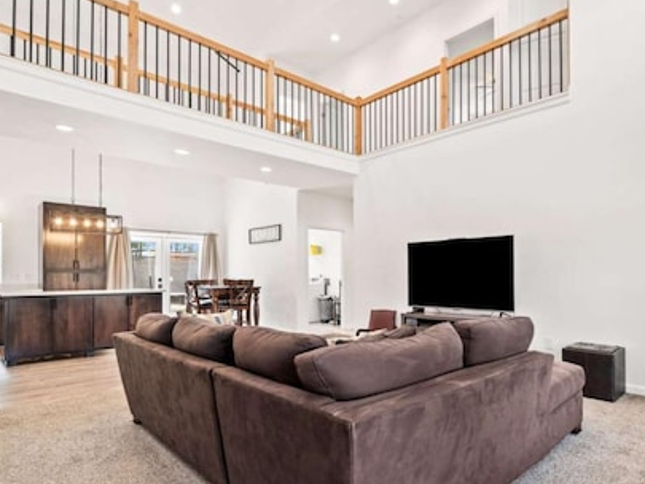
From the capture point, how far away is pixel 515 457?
1855 mm

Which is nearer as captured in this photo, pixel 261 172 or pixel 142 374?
pixel 142 374

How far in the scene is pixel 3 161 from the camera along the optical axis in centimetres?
781

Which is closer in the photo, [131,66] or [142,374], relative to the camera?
[142,374]

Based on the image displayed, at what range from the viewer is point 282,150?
17.6ft

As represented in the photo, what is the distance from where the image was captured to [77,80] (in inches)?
161

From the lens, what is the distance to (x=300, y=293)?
301 inches

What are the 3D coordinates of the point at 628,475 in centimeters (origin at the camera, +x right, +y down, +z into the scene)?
(163, 125, 190)

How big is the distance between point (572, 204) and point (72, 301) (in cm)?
622

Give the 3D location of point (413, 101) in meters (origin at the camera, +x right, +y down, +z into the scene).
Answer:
(1.34, -1.99, 5.91)

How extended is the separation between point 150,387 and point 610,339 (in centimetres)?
375

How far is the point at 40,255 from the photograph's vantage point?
7.95m

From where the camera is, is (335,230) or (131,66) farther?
(335,230)

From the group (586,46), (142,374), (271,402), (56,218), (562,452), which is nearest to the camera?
(271,402)

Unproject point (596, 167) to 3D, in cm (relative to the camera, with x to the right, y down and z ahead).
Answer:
(260, -70, 361)

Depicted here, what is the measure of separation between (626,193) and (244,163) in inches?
173

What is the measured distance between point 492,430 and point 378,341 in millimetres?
680

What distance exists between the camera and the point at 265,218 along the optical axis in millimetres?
8601

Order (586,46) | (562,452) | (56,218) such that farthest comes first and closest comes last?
(56,218) > (586,46) > (562,452)

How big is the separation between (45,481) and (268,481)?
5.00ft

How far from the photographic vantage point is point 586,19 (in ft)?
12.5

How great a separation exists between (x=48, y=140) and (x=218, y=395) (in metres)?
4.36

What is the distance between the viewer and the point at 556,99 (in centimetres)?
398
